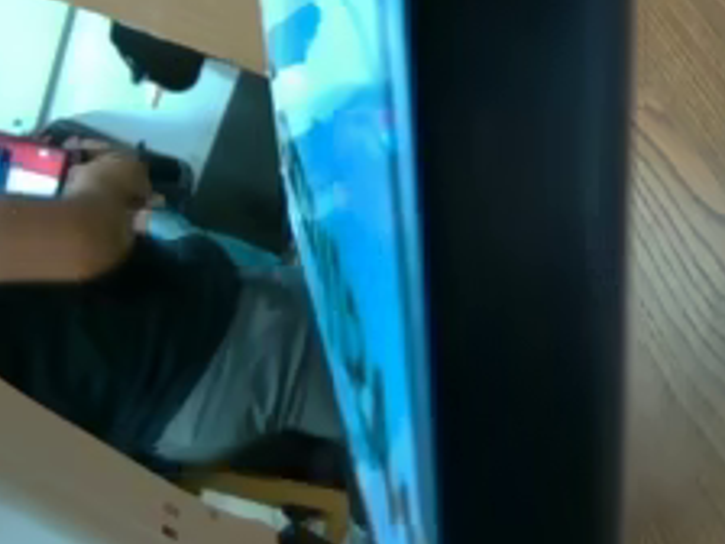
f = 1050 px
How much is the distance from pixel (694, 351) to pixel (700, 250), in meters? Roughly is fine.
Approx. 0.05 meters
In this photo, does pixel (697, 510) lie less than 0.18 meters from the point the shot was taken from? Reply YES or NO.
NO
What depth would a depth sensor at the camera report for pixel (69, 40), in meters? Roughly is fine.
Approx. 3.36 meters
